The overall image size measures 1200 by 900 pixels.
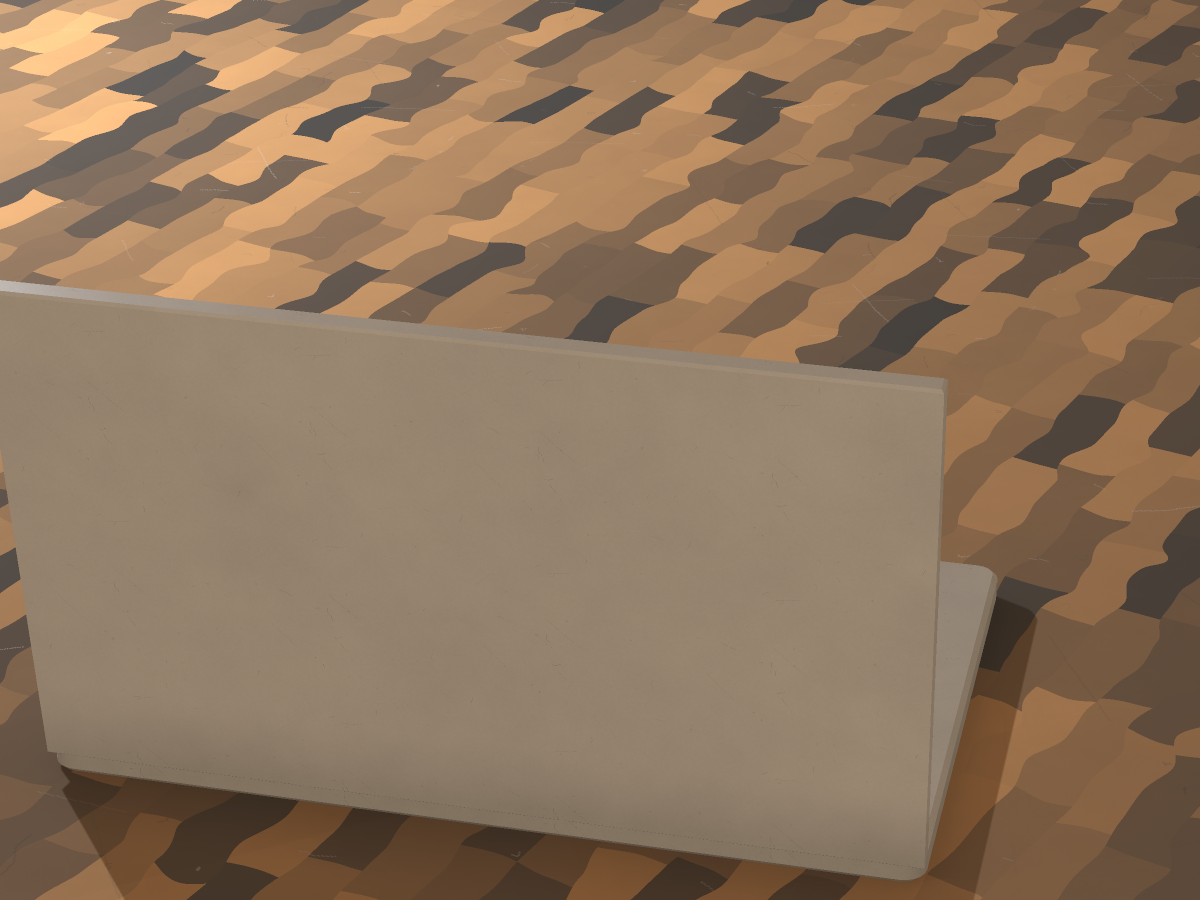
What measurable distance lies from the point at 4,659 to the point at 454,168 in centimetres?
52.3

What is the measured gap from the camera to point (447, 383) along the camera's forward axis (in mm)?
1020

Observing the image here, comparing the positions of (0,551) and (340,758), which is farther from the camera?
(0,551)

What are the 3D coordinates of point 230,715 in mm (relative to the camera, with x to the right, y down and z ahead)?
(-126, 91, 1121)

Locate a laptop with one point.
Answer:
(490, 576)

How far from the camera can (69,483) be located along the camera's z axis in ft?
3.537

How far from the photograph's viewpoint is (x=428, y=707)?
43.24 inches

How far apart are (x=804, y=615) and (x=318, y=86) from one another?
811mm

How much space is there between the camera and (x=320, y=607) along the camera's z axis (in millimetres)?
1084

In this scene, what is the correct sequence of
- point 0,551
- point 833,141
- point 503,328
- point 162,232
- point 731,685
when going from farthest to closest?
1. point 833,141
2. point 162,232
3. point 503,328
4. point 0,551
5. point 731,685

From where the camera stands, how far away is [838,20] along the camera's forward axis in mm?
1887

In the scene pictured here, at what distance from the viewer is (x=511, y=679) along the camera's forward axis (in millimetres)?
1083

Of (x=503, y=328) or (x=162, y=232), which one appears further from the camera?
(x=162, y=232)

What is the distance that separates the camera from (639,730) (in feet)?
3.553

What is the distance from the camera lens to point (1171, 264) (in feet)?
5.154

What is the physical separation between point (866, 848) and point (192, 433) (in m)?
0.261

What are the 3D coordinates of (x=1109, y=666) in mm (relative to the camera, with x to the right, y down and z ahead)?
(190, 81, 1227)

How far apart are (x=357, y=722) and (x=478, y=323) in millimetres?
421
